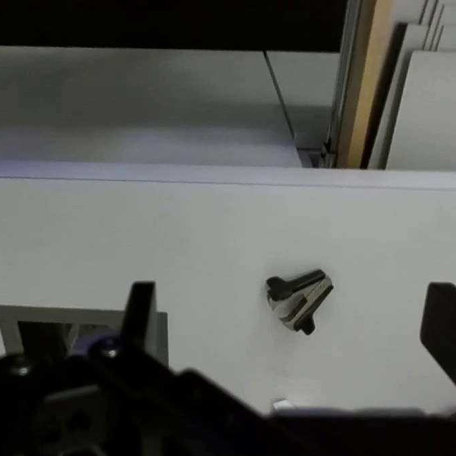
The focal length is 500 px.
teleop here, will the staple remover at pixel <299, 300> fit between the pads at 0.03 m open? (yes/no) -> no
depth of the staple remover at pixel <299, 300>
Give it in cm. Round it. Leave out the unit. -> 42
